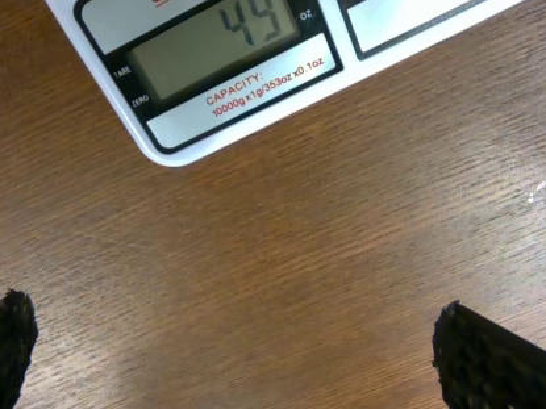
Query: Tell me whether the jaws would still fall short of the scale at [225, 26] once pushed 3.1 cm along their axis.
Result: Yep
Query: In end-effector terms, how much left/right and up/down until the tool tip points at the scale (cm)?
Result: 0.5 cm left, 5.5 cm up
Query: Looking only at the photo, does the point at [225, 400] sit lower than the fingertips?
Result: Yep
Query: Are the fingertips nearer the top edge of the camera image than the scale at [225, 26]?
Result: Nope
